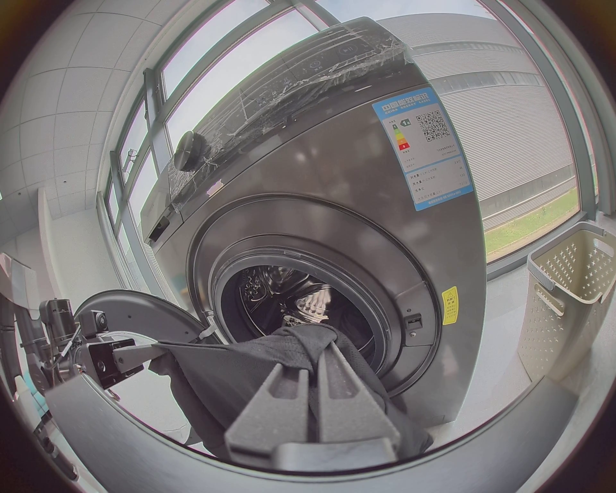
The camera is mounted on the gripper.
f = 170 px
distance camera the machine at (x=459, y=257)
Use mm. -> 138 millimetres
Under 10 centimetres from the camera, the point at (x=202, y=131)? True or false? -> false
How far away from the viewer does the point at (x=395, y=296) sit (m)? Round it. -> 0.18 metres
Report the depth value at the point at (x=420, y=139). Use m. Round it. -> 0.12 metres
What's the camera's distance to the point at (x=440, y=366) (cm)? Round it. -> 18 centimetres
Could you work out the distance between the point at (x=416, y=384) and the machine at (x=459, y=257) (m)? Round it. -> 0.24 metres
